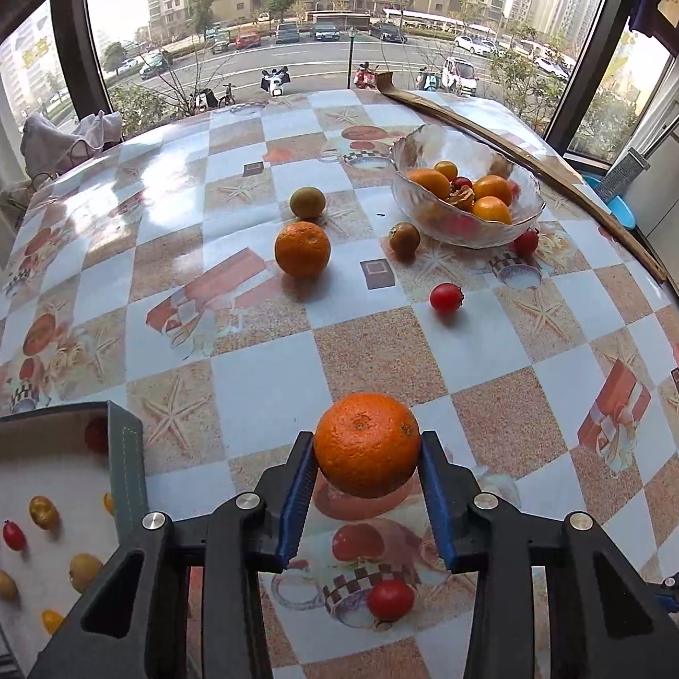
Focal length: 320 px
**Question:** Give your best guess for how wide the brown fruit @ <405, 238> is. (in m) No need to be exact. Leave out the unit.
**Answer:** 0.02

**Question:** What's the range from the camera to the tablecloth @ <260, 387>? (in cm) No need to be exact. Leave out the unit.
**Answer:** 18

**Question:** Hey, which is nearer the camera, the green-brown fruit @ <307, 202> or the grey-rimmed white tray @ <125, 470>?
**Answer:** grey-rimmed white tray

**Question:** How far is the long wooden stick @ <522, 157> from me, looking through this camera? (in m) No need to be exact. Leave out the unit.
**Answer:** 0.29

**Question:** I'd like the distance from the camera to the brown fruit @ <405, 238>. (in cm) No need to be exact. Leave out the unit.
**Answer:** 21

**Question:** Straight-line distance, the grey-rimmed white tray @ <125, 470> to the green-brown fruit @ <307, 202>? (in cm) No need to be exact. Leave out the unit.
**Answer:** 21

